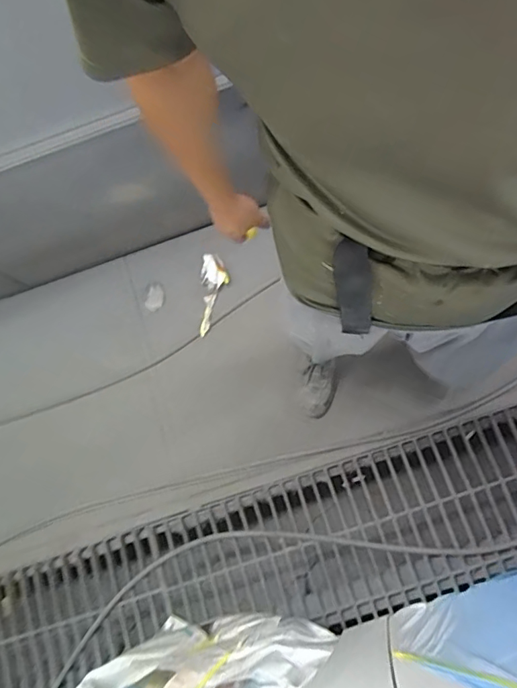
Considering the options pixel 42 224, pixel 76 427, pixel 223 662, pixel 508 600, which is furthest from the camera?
pixel 76 427

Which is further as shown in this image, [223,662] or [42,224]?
[42,224]

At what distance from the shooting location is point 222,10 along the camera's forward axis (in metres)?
0.223

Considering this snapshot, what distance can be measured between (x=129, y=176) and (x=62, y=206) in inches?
7.78

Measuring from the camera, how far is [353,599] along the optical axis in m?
1.297

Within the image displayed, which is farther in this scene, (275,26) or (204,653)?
(204,653)

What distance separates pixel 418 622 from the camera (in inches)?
34.96

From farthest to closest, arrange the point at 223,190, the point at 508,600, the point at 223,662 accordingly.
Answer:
1. the point at 223,662
2. the point at 508,600
3. the point at 223,190

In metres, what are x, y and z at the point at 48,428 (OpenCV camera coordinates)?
(-0.609, 0.245, 1.395)

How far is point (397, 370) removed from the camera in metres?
1.375

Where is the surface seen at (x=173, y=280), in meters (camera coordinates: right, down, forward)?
(-0.265, -0.200, 1.494)

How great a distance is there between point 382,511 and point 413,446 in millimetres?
197

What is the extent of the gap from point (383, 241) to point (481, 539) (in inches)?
46.34

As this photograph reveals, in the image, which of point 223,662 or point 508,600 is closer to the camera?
point 508,600

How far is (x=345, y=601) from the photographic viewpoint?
1.301m

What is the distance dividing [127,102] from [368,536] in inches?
47.93

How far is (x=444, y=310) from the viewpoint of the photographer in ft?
1.434

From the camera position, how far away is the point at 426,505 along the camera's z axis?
130.3 cm

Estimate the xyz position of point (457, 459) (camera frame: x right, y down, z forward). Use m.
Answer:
(0.539, 0.312, 1.316)

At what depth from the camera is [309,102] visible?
26.0cm

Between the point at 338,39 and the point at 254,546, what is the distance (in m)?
1.344

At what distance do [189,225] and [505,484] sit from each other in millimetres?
1160

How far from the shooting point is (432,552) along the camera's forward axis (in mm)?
1288
